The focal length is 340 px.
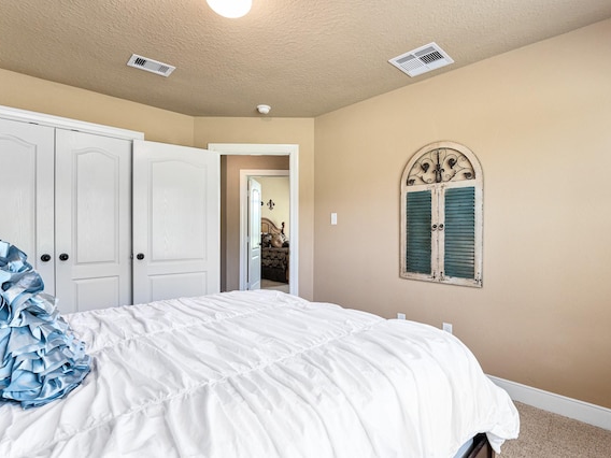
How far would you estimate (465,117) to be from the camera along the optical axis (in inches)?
99.9

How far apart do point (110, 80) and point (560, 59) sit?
10.9ft

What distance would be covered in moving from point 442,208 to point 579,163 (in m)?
0.88

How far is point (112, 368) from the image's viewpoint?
3.54 ft

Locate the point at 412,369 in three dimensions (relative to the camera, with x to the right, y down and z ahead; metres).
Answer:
(0.35, 0.45, 1.08)

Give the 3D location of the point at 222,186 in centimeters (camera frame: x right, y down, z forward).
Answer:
(-122, -63, 505)

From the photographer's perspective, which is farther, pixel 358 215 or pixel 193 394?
pixel 358 215

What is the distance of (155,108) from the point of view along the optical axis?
11.5 feet

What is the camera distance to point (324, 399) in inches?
34.4

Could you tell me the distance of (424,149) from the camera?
9.07 feet

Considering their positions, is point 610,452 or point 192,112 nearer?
point 610,452

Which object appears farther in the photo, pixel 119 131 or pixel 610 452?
pixel 119 131

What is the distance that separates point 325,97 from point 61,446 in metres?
3.04

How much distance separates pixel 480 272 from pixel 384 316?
0.97 m

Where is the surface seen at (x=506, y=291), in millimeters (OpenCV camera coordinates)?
(1411, 442, 2323)

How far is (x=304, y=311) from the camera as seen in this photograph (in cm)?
173

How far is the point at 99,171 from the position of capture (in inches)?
116

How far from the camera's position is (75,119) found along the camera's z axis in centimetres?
297

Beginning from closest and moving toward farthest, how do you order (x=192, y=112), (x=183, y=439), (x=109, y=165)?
(x=183, y=439)
(x=109, y=165)
(x=192, y=112)

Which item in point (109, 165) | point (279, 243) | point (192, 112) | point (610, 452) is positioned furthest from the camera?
point (279, 243)

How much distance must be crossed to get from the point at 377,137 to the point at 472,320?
178 cm

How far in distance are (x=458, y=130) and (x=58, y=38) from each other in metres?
2.82

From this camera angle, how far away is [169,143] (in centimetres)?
364
